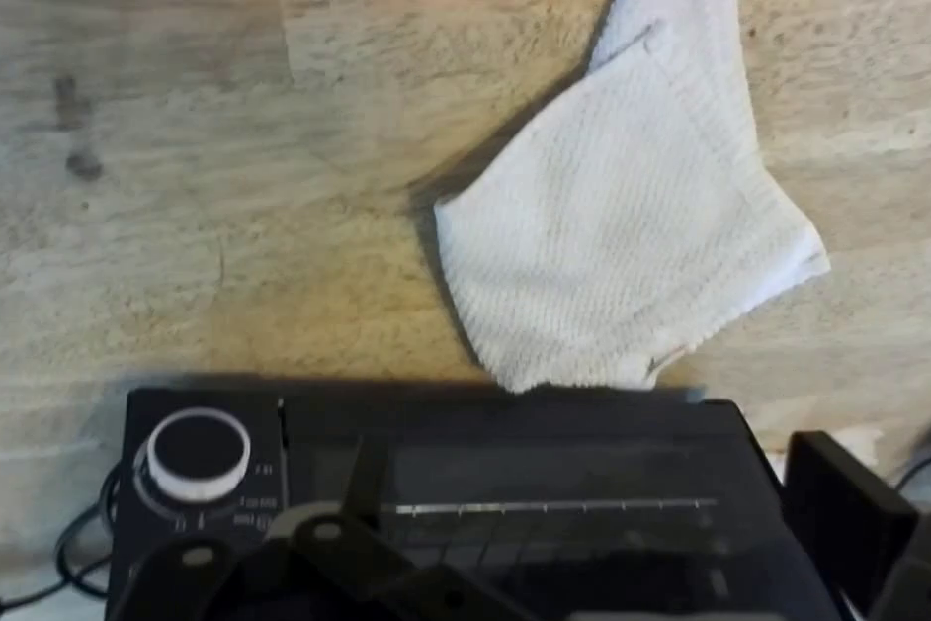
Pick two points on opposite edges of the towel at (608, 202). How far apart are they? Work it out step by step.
True span ≈ 16.6 cm
Edges: (440, 262), (758, 149)
Span in pixels = sqrt((758 - 440)^2 + (262 - 149)^2) = 337 px
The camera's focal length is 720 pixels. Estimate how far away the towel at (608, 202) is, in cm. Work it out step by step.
Depth = focal length * true span / span in pixels = 720 * 16.6 / 337 = 35.5 cm
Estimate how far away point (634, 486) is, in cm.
40.8
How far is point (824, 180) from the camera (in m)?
0.387
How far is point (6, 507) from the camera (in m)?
0.413
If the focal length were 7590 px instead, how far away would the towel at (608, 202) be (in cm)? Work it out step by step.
Depth = focal length * true span / span in pixels = 7590 * 16.6 / 337 = 373.9 cm
